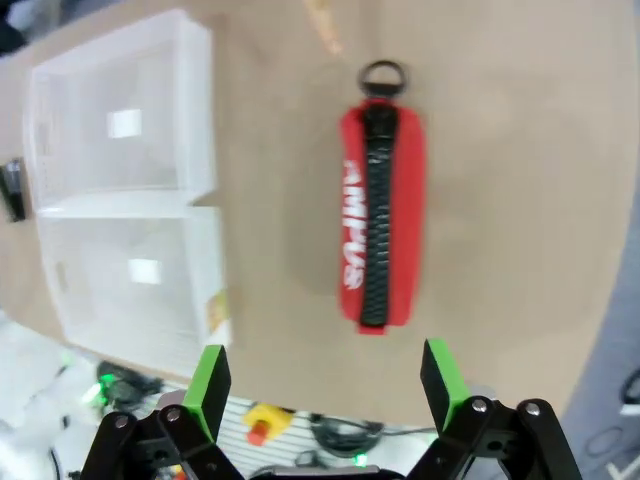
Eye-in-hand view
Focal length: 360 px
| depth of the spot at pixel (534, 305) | 14 inches |
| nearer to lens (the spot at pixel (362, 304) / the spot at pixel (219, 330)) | the spot at pixel (362, 304) |
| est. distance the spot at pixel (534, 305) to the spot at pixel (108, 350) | 23 inches |
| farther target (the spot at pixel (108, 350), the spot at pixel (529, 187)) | the spot at pixel (108, 350) |
